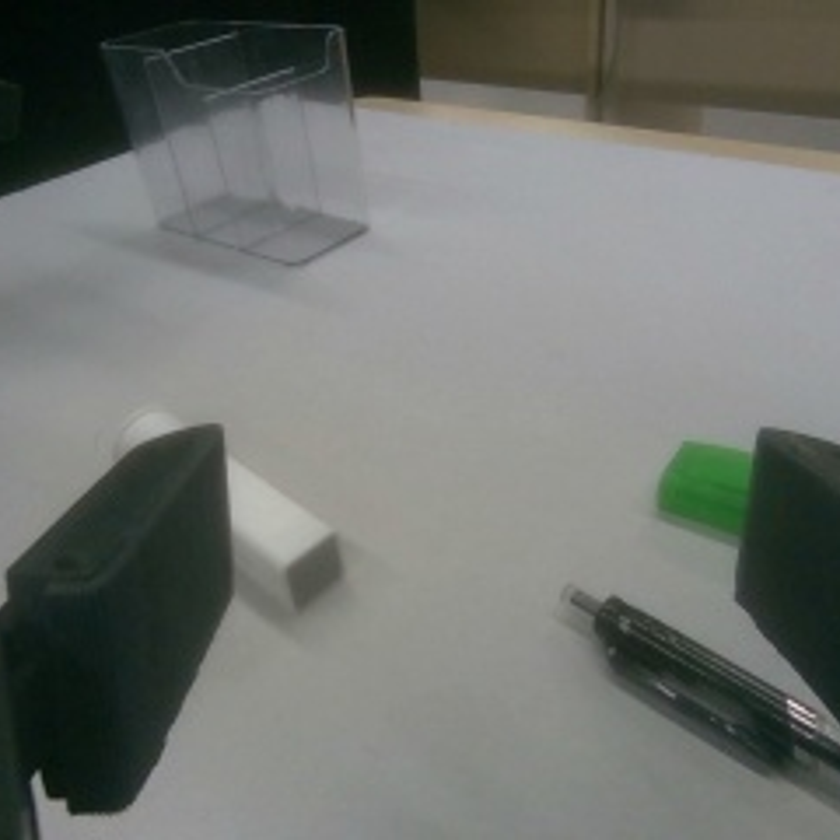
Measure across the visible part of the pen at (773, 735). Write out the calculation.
Actual span ≈ 1.4 cm
Edge pixels: (760, 759), (793, 702)
Span in pixels = √((793 - 760)² + (759 - 702)²) = 66 px
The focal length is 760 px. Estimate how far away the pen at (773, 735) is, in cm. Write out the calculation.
Depth = focal length · actual span / span in pixels = 760 · 1.4 / 66 = 16.1 cm
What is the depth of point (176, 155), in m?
0.402
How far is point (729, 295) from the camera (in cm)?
32.1
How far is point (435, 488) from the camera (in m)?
0.244
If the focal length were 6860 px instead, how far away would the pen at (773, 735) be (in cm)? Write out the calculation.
Depth = focal length · actual span / span in pixels = 6860 · 1.4 / 66 = 145.5 cm
